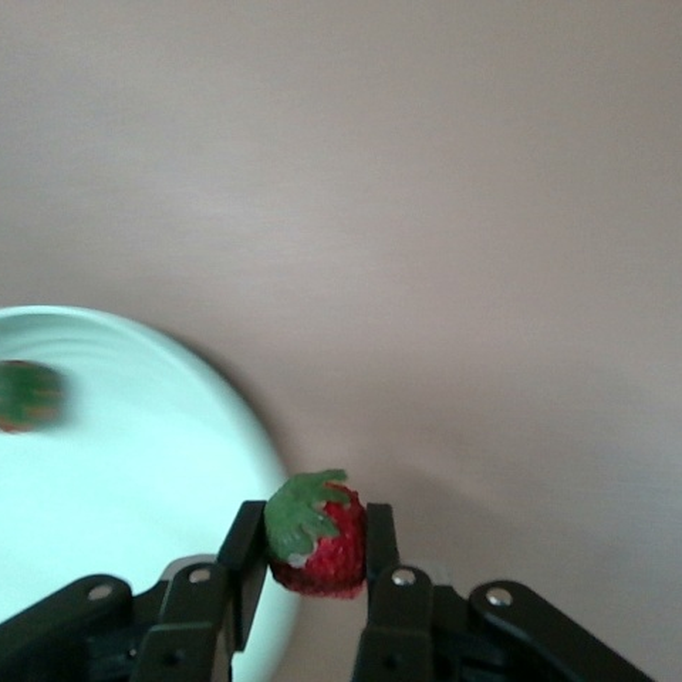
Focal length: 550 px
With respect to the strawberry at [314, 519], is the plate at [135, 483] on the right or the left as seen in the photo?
left
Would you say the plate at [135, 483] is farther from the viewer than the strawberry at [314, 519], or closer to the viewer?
farther
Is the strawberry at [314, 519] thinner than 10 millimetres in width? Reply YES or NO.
NO
